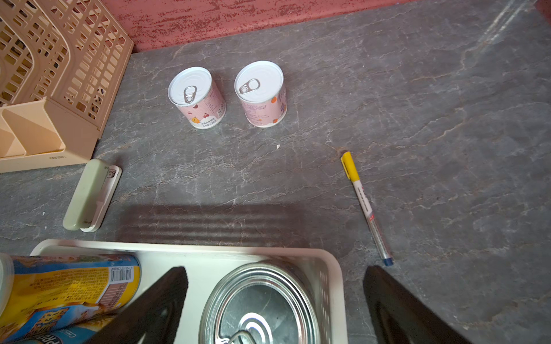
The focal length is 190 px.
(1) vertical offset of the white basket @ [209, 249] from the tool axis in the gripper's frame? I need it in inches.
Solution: down: 2.4
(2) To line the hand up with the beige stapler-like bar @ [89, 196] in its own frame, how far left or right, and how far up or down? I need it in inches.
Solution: left: 11.0, down: 3.1
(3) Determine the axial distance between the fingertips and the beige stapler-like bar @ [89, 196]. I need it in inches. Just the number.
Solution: 7.1
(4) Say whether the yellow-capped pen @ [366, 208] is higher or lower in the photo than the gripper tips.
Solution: higher
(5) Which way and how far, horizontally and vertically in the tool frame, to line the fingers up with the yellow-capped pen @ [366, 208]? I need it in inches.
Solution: right: 4.7, down: 2.6
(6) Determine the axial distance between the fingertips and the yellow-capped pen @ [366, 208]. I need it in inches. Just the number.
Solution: 5.5
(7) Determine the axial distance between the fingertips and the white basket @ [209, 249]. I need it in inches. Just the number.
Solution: 2.9
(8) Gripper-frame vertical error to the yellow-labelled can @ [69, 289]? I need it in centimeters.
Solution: down: 9.5
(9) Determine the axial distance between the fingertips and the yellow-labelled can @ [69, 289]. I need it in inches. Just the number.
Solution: 2.2
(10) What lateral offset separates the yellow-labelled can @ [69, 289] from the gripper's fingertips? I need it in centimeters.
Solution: left: 20.0
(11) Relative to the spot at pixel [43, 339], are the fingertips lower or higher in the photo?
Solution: higher
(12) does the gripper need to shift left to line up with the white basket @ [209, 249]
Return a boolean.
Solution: true
